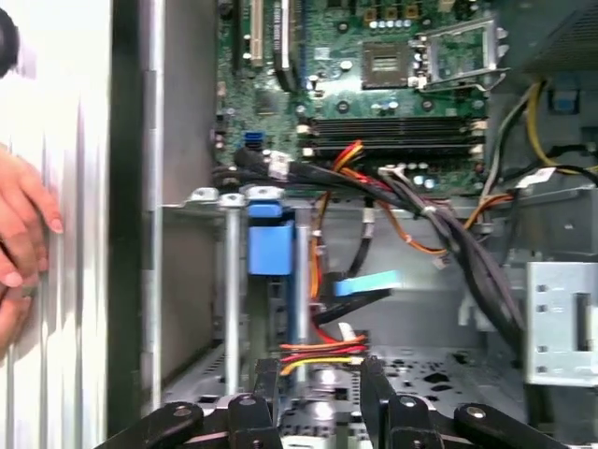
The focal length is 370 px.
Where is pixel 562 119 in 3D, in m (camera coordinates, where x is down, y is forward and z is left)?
(-0.097, 0.325, -0.234)

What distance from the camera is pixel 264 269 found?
201mm

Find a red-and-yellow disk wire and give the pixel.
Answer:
(323, 354)

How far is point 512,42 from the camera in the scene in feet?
0.936

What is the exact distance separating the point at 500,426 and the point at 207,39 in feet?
1.145

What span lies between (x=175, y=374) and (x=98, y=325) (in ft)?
0.577

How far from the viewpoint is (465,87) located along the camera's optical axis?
0.314m

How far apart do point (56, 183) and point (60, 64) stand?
0.417ft

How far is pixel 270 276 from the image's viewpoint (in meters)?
0.206

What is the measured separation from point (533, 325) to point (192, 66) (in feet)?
0.939

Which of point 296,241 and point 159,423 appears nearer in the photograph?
point 159,423

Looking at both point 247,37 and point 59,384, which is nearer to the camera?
point 247,37

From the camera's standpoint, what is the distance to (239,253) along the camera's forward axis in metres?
0.208

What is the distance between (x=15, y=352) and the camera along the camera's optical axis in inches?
15.40

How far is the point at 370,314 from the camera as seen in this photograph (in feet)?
1.144

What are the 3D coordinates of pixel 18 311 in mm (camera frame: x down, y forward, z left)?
(82, 363, 277)

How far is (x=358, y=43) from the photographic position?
336 millimetres

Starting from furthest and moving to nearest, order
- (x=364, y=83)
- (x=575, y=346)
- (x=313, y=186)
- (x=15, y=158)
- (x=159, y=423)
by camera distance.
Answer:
(x=15, y=158) > (x=364, y=83) > (x=313, y=186) > (x=575, y=346) > (x=159, y=423)
